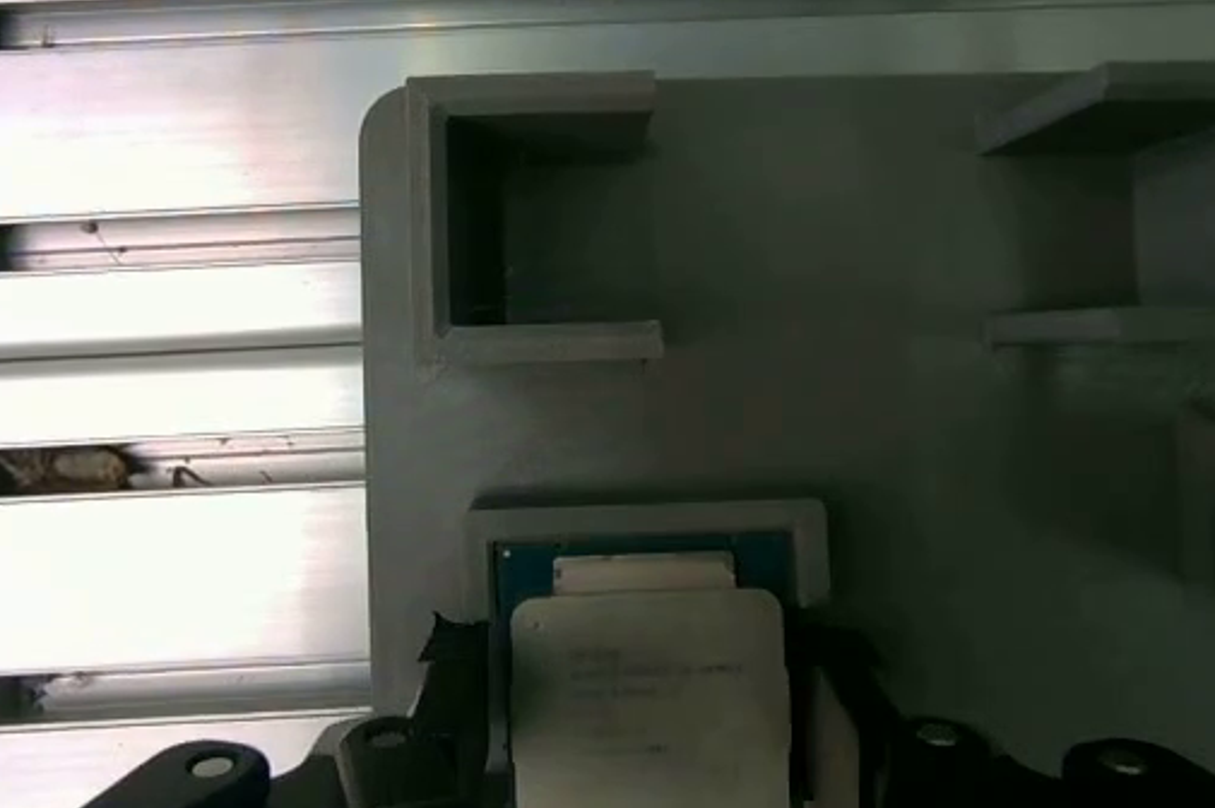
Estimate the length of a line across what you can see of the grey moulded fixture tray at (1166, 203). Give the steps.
Real size ≈ 3.8 cm
Edge pixels: (1161, 64), (1171, 341)
Size in the image = √((1171 − 1161)² + (341 − 64)²) = 277 px
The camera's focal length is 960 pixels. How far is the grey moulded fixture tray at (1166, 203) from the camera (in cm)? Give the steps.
Distance from the camera = focal length × real size ÷ size in the image = 960 × 3.8 ÷ 277 = 13.2 cm
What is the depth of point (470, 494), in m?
0.16
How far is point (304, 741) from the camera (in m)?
0.16
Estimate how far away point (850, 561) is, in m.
0.16
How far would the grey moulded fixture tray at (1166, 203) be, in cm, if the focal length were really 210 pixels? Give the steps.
Distance from the camera = focal length × real size ÷ size in the image = 210 × 3.8 ÷ 277 = 2.9 cm
